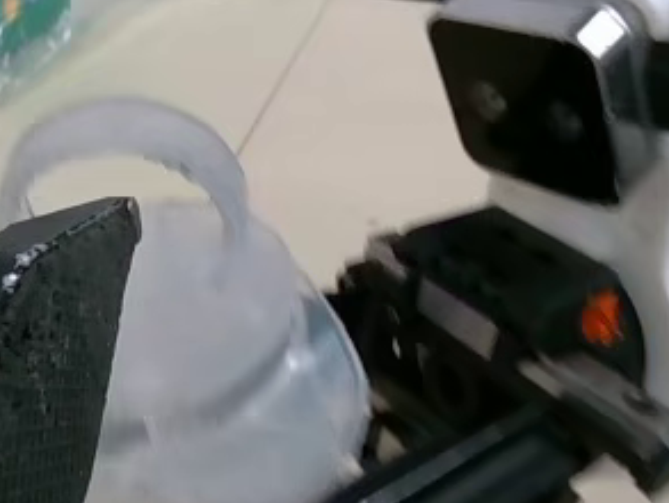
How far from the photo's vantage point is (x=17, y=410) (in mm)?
73

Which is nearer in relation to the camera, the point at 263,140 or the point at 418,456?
the point at 418,456

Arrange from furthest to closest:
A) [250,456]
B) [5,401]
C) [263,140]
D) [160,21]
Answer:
[160,21]
[263,140]
[250,456]
[5,401]

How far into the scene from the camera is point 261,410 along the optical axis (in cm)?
13.5

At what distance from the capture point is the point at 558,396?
0.15 meters

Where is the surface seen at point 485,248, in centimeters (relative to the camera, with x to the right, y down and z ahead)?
(2.9, -0.1, 17.6)

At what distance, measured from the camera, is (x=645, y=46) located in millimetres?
151

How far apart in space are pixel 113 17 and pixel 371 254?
1.675 feet

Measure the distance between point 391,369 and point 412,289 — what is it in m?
0.02

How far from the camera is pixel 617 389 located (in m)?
0.15

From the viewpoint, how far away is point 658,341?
179mm

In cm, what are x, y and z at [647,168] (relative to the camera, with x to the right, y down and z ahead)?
(5.8, -1.6, 16.5)

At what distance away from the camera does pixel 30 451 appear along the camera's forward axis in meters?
0.08

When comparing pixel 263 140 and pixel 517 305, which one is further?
pixel 263 140

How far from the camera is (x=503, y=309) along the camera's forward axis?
15.7 cm

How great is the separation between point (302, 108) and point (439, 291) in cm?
38.3
